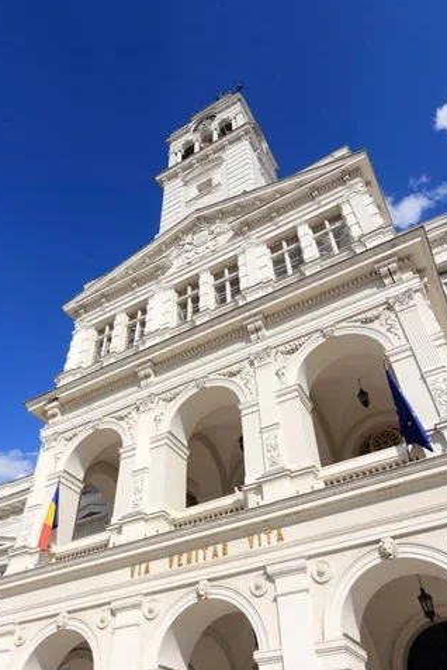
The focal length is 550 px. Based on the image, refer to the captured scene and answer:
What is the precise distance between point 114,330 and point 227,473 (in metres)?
7.43

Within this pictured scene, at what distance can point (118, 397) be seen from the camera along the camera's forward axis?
60.0 feet

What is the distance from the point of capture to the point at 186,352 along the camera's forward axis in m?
17.5

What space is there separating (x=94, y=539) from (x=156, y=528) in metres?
2.21

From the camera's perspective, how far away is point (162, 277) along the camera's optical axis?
2198 centimetres

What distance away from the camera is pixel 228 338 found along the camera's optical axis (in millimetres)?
16819

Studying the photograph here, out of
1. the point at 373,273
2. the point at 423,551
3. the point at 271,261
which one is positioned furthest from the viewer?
the point at 271,261

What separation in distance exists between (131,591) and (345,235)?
475 inches

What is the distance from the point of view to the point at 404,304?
13914 millimetres

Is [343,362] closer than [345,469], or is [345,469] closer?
[345,469]

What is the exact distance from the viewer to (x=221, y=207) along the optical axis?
21900 mm

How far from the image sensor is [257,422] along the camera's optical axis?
46.6ft

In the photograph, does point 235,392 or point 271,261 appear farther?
point 271,261

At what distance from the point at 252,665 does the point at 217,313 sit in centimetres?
1039

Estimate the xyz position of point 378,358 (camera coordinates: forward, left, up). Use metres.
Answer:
(15.81, -4.44, -0.67)

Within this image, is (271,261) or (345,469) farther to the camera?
(271,261)

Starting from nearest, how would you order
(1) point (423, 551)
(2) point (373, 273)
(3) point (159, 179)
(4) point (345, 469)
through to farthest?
(1) point (423, 551), (4) point (345, 469), (2) point (373, 273), (3) point (159, 179)

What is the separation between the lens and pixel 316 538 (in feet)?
37.1

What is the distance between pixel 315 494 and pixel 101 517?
13320 mm

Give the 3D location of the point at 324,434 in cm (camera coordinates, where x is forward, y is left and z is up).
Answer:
(1752, -320, -316)

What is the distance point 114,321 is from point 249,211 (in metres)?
7.08

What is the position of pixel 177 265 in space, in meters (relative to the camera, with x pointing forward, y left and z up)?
(21.99, 1.82, 2.77)

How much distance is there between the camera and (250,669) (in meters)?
14.7
